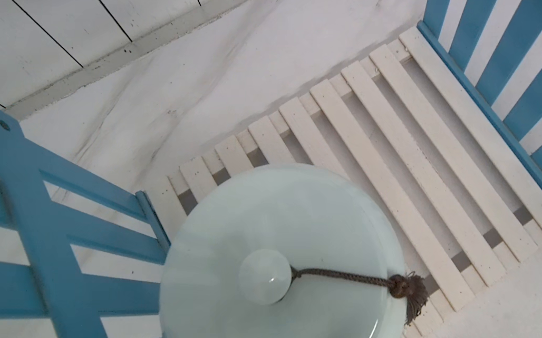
Question: Please tell me whether the point at (296, 181) or the point at (440, 95) is farther from the camera.
Answer: the point at (440, 95)

Question: Which one is less deep in the scene, the point at (201, 99) or the point at (523, 170)?
Answer: the point at (523, 170)

Question: Check whether the distance from the camera to the point at (284, 96) is below 0.4 metres. (yes/no)
Answer: yes

Question: What's the camera's distance to the point at (164, 77)? In m, please.
Answer: 0.350 metres

Question: In this image, is the point at (181, 210) over 0.2 metres away from the camera? (yes/no)
Answer: yes

Question: What's the 3D distance the point at (164, 77) to the point at (181, 210)? In m, please.
Answer: 0.120 metres

